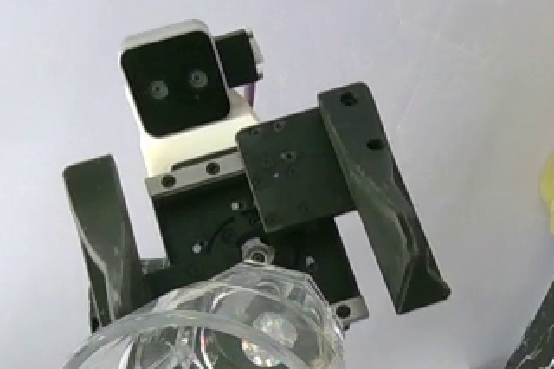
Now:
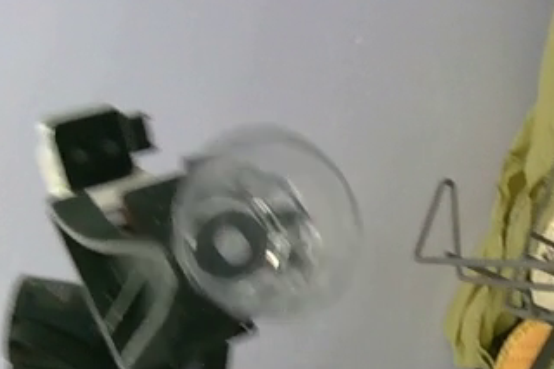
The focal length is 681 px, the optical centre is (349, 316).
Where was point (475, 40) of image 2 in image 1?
out of view
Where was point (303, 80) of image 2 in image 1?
out of view
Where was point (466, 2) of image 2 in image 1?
out of view
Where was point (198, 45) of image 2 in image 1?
out of view
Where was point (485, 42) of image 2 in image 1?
out of view
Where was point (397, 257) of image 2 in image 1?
[494, 97]
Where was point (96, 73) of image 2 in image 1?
out of view
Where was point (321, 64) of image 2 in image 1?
out of view
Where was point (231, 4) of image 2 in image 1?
out of view
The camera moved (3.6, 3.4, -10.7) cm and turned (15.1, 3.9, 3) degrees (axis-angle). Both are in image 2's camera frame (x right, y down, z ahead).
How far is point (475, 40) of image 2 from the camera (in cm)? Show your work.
In image 1: out of view, so can't triangulate
Depth by eye: about 87.2 cm
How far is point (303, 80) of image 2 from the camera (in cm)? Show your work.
In image 1: out of view, so can't triangulate
Depth by eye: about 81.9 cm
